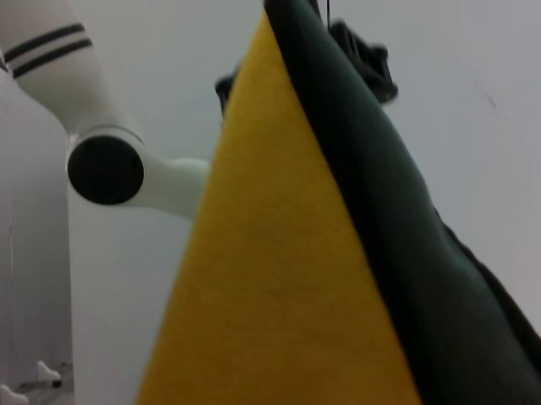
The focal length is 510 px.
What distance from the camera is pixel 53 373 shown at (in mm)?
2571

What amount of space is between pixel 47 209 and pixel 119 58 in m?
1.985

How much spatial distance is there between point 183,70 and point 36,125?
6.514 ft

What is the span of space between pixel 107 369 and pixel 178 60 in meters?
0.457

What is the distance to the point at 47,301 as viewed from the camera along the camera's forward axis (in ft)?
8.247

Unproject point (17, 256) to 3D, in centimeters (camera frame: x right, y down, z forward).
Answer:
(-118.4, 24.4, 236.6)

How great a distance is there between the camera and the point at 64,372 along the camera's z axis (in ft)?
8.668

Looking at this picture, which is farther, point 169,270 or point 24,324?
point 24,324

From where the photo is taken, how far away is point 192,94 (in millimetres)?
723

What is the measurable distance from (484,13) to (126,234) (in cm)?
59.2

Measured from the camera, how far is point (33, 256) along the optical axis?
2.433 metres

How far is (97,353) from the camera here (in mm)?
748

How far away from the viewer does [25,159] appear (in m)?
2.391

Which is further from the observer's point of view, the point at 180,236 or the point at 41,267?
the point at 41,267

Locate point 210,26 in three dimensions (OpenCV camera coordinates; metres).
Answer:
(-0.092, -0.248, 0.719)

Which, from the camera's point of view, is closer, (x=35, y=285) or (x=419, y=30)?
(x=419, y=30)

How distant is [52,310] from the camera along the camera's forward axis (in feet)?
8.345

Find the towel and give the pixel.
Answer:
[270, 279]
